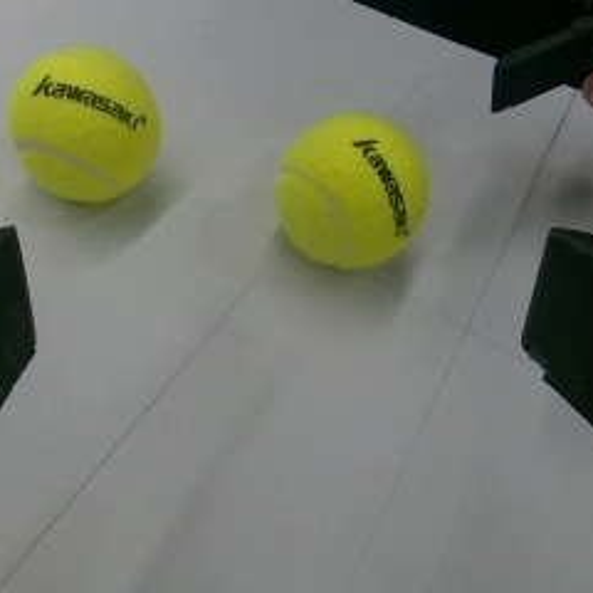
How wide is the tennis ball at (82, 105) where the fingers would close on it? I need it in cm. 6.2 cm.
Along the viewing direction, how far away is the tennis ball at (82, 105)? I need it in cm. 21.3 cm.
